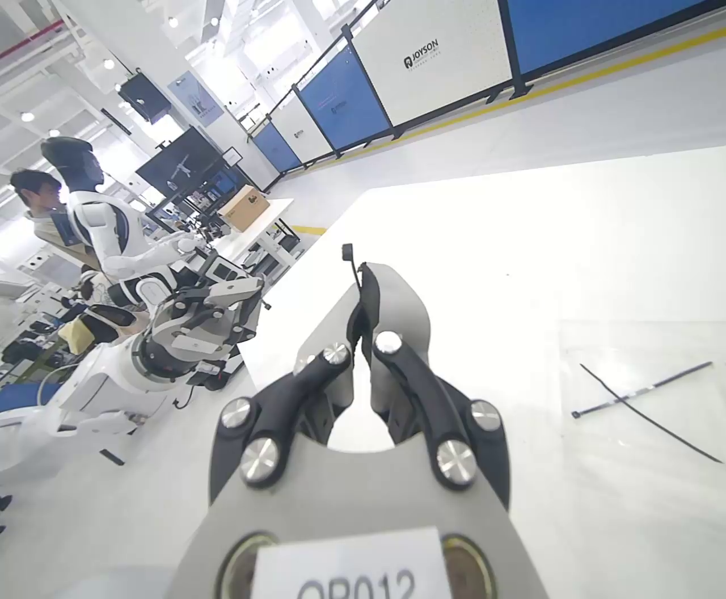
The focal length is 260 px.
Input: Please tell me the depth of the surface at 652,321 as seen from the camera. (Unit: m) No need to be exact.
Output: 0.2 metres
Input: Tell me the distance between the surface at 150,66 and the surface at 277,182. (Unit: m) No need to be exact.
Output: 1.9 metres
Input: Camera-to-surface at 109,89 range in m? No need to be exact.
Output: 3.2 metres
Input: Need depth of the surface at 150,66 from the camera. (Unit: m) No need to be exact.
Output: 2.8 metres
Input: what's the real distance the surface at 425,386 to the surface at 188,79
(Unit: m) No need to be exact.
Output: 4.6 metres
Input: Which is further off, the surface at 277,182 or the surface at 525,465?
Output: The surface at 277,182
